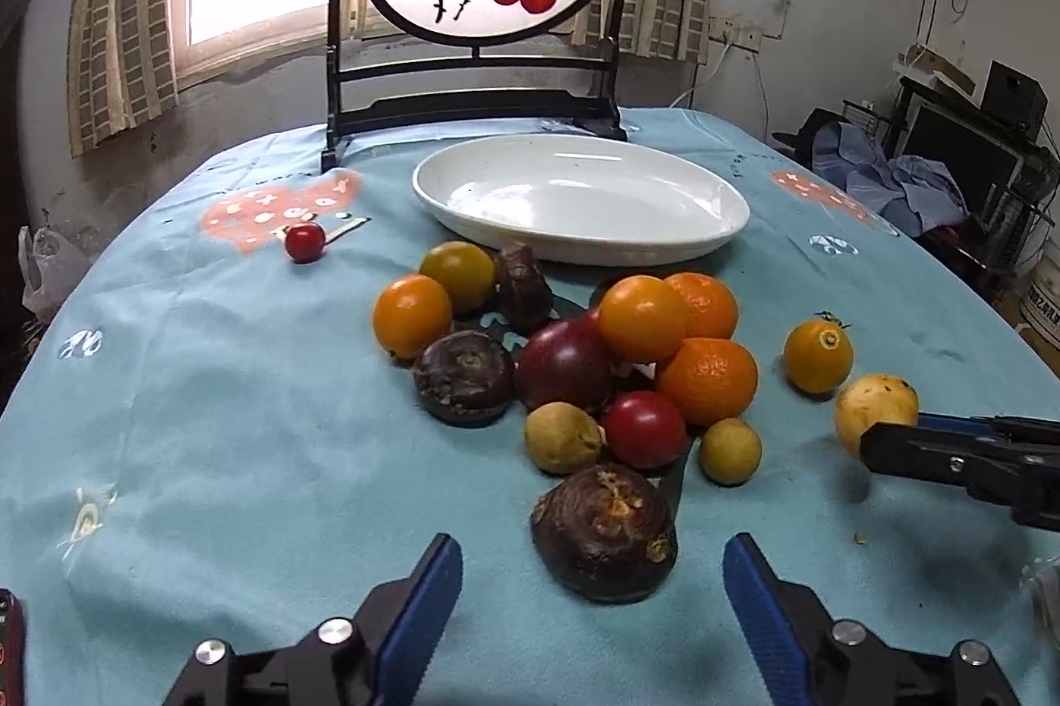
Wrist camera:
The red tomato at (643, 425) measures 30 millimetres across.
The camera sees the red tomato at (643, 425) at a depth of 169 millimetres.
